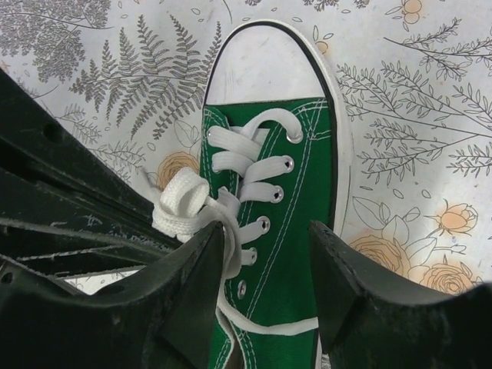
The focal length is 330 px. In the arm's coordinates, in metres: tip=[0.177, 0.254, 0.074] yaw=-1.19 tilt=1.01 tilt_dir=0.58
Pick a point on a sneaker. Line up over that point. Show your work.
Sneaker: pixel (276, 154)
Spot straight below the gripper: (284, 228)
Offset right in the picture ≈ -0.003 m
Offset up in the picture ≈ 0.040 m
Picture right, in the arm's axes = (cos(yaw), sin(yaw)) = (cos(-1.19), sin(-1.19)) = (0.372, -0.928)
Picture up, in the arm's axes = (-sin(yaw), cos(yaw)) = (0.928, 0.372)
Move = offset right · picture right + offset up · picture up = -0.003 · (0.372, -0.928) + 0.040 · (0.928, 0.372) = (0.036, 0.018) m
Target = tip + move = (0.177, 0.254) + (0.036, 0.018) = (0.213, 0.272) m
Distance to move = √(0.036² + 0.018²) = 0.040 m
Already lined up (within 0.02 m)? 0.040 ≥ 0.02, so no
